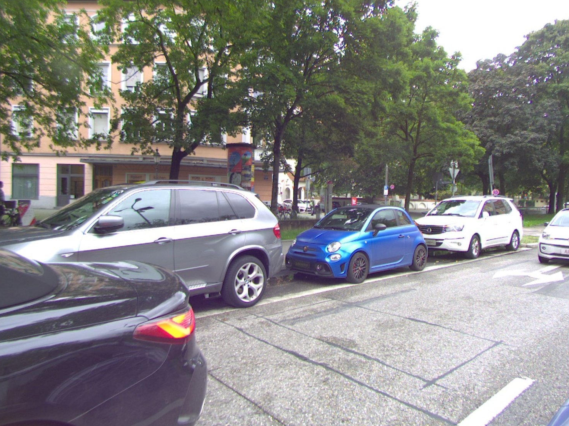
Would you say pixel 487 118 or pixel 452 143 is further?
pixel 487 118

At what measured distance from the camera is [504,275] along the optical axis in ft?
26.8

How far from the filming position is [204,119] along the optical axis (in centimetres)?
1276

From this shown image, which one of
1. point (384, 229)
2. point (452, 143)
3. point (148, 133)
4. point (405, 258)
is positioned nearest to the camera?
point (384, 229)

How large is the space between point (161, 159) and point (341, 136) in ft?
57.2

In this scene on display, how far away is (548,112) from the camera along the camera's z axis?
28.8 m

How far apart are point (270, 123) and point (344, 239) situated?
8993 mm

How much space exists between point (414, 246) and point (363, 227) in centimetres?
181

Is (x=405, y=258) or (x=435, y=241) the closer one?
(x=405, y=258)

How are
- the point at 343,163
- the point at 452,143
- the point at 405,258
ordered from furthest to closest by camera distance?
the point at 343,163
the point at 452,143
the point at 405,258

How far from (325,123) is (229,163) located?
5993 millimetres

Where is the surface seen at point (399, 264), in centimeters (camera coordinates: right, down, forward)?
(244, 107, 823)

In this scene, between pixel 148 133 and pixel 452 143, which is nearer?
pixel 452 143

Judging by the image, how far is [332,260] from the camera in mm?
7062

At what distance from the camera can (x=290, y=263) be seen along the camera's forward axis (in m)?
7.79

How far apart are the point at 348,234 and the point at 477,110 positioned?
29087mm

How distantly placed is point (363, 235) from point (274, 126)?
7651 millimetres

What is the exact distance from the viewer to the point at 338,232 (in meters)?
7.48

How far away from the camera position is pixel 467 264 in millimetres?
9622

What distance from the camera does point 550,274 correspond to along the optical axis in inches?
326

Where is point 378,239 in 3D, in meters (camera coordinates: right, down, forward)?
(1.88, 0.51, 7.72)

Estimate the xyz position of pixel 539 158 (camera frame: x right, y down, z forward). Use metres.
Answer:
(21.20, -4.40, 31.95)

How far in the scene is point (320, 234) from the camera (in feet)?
24.9
